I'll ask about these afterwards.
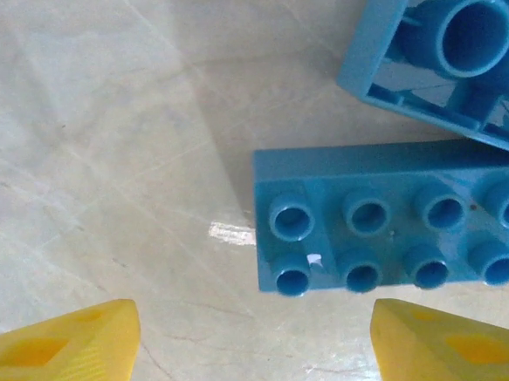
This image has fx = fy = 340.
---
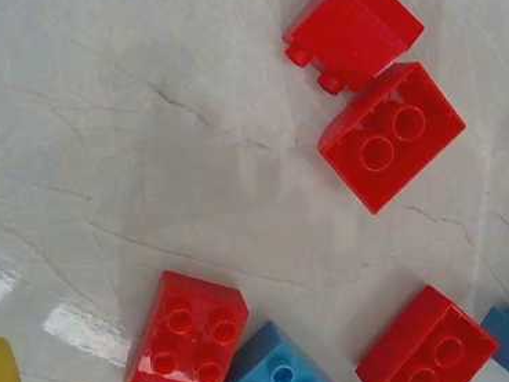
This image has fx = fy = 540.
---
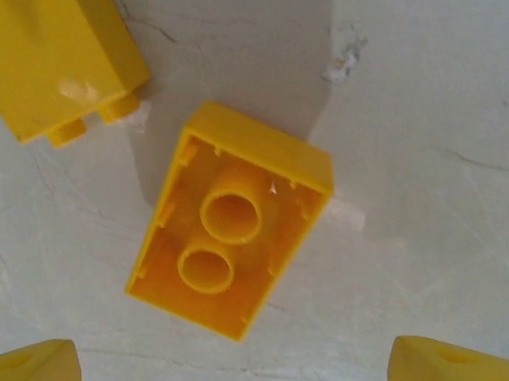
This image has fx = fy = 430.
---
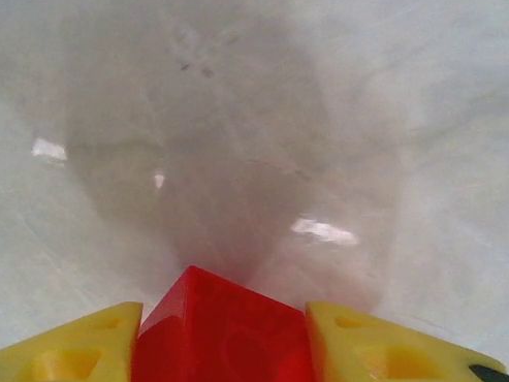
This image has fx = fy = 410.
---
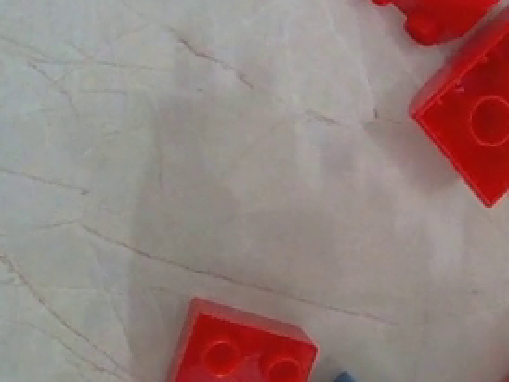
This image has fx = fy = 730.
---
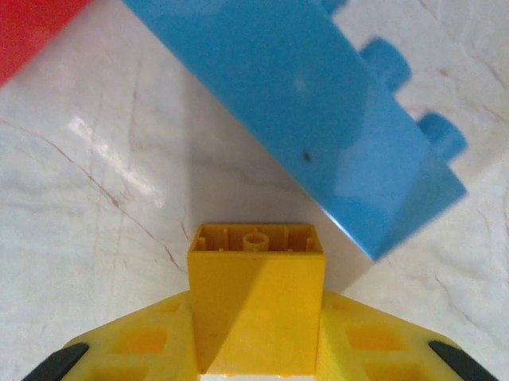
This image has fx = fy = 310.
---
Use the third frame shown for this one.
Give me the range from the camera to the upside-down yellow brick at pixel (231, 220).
About 10cm

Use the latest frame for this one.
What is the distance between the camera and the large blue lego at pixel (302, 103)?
About 5cm

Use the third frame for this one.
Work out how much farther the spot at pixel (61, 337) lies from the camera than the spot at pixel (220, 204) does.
About 5cm

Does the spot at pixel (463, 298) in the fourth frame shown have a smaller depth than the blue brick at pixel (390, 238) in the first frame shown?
No

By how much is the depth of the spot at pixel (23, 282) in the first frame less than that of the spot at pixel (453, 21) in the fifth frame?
8cm

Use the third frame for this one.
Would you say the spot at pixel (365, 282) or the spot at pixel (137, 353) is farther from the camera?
The spot at pixel (137, 353)

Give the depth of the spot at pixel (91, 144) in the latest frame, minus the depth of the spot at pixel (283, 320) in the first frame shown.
-4cm

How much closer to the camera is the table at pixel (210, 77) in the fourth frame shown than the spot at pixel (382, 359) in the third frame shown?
6cm

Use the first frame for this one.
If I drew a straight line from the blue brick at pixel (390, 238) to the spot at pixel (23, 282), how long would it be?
About 11cm

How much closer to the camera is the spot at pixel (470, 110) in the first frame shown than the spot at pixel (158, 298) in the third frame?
3cm

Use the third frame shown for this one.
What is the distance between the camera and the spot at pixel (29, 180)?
About 12cm

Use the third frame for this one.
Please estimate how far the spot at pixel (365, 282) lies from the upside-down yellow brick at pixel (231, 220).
About 5cm

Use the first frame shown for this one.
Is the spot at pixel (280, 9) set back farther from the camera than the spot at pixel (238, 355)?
No

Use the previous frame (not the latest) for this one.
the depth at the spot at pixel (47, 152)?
About 19cm

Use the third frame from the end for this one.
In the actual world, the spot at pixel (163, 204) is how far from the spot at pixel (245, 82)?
About 3cm

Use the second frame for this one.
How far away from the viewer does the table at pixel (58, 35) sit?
About 18cm

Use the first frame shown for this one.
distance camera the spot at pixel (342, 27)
About 8cm

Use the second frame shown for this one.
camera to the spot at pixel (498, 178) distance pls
About 23cm

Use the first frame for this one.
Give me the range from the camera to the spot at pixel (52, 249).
About 10cm

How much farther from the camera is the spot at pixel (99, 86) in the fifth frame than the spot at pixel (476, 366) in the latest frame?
13cm

